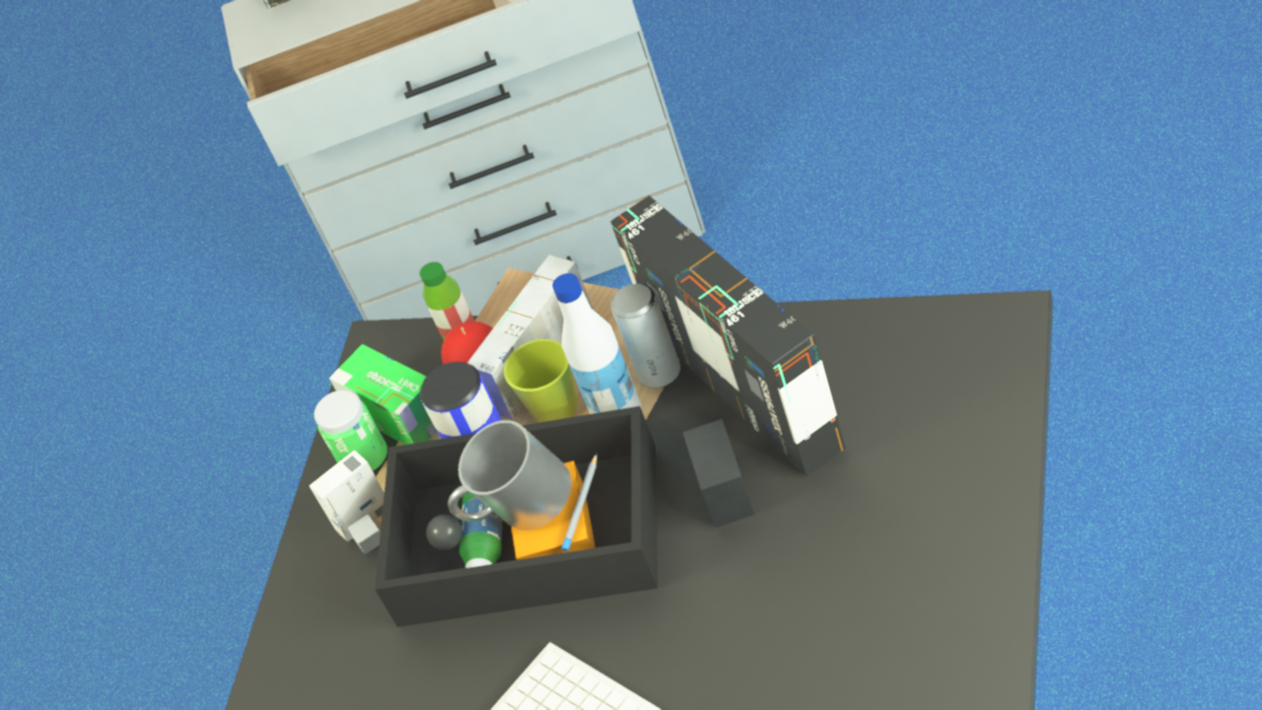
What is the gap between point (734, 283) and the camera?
7.353 feet

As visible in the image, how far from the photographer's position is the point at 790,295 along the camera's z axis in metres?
3.635

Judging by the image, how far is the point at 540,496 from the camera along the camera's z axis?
2238 mm

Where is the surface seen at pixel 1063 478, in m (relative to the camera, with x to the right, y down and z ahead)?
(0.680, 0.195, 3.233)

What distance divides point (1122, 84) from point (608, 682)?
203.8cm

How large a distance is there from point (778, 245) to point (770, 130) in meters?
0.307

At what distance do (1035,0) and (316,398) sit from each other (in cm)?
157.6

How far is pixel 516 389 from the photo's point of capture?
2382mm

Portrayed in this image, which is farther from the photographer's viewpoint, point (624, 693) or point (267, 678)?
point (267, 678)

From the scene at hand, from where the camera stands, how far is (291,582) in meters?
2.381

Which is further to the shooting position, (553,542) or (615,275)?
(615,275)

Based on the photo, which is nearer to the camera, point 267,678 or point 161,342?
point 267,678

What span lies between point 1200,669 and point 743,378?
106.4 centimetres

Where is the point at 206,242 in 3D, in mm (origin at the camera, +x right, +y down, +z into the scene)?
(-853, -227, 4127)

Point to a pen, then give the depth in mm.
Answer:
(579,505), 2274 mm

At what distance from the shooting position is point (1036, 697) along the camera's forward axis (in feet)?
9.817

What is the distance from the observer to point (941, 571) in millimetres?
2168

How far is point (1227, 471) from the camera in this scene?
316.5 centimetres
